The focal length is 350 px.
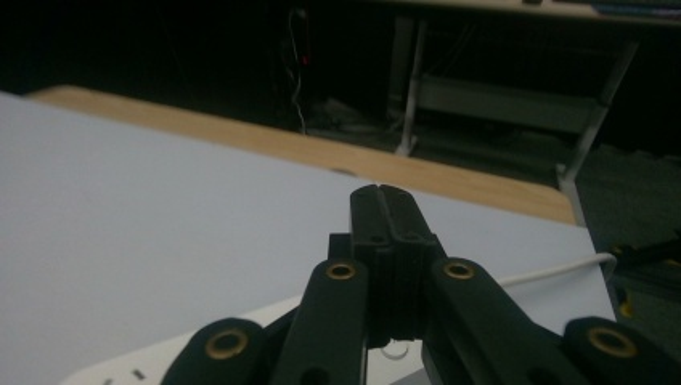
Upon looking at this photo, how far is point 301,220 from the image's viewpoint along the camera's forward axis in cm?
31.1

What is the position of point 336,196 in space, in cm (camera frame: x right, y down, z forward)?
(-0.3, 0.4, 34.5)

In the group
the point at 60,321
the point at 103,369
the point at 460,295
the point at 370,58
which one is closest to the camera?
the point at 460,295

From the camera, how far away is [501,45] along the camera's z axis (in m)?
1.741

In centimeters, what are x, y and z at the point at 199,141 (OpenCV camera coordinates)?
(-17.1, -6.1, 42.7)

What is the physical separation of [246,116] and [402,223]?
1735 millimetres

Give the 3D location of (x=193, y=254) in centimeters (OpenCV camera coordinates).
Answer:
(-11.4, 4.8, 27.0)

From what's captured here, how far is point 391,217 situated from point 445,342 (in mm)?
31

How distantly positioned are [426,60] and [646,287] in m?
1.389

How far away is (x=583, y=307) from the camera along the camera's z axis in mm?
247

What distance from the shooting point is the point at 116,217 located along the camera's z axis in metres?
0.303

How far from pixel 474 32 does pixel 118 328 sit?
196.0cm

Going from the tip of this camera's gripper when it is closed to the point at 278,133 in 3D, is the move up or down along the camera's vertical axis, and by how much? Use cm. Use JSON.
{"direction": "up", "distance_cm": 8.8}

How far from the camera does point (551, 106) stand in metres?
1.528

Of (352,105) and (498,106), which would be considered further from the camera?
(352,105)

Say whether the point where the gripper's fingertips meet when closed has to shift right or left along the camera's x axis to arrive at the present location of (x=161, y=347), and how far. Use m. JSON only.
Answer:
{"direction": "left", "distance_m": 0.100}

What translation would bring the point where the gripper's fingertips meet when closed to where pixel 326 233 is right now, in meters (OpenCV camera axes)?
(-0.020, 0.029, 0.187)

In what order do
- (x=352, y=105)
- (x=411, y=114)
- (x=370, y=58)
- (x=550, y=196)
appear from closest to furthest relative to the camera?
1. (x=550, y=196)
2. (x=411, y=114)
3. (x=370, y=58)
4. (x=352, y=105)

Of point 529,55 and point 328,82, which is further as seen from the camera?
point 328,82

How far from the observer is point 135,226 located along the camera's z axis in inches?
11.57

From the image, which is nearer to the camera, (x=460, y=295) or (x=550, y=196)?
(x=460, y=295)

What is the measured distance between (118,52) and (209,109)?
0.457 m

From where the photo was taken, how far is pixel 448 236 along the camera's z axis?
11.96 inches

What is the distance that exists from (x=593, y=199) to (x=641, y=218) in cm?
18.4

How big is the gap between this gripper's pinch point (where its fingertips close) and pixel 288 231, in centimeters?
19.5

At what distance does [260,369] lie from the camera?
5.5 centimetres

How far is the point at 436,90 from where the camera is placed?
5.604ft
